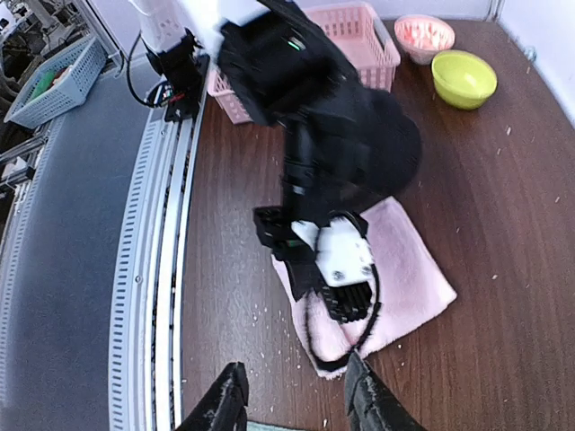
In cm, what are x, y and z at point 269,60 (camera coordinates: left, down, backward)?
(1.6, -10.8, -19.6)

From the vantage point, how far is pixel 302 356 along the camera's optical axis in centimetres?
33.0

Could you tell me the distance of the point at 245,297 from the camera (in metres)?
0.37

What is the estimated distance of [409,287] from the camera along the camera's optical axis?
0.34 metres

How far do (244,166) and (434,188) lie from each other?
0.28 m

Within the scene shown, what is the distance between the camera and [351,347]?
321 mm

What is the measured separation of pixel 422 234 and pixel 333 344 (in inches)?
6.90

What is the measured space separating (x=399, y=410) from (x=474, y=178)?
0.41 meters

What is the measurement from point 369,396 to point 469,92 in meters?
0.53

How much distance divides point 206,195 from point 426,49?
0.45m

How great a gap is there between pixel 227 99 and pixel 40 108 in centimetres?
61.1

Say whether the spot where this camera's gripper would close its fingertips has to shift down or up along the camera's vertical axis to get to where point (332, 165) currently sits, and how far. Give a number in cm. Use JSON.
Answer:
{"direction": "up", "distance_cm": 8.9}

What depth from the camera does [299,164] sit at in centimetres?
24.8

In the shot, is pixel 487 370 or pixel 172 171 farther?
pixel 172 171

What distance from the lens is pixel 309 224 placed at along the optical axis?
26.6cm

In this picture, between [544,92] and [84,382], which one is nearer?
[84,382]

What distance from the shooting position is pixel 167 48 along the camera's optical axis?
43.3 cm

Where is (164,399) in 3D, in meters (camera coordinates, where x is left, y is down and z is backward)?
(0.169, 0.246, -0.329)

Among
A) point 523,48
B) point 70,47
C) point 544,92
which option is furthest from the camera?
point 70,47

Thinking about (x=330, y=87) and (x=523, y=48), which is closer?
(x=330, y=87)

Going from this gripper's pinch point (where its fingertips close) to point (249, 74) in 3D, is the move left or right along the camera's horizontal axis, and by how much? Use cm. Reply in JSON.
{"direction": "left", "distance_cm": 3.2}

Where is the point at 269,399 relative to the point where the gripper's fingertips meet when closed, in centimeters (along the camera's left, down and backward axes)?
(2.8, 16.4, -22.2)

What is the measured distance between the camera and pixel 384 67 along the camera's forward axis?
39.4 cm

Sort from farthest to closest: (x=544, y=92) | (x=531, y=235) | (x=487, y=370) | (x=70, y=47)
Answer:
1. (x=70, y=47)
2. (x=544, y=92)
3. (x=531, y=235)
4. (x=487, y=370)

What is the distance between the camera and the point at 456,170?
392 mm

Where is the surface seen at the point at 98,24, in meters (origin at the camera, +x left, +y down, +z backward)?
(0.500, -0.489, -0.570)

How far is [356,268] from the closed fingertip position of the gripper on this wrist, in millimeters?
146
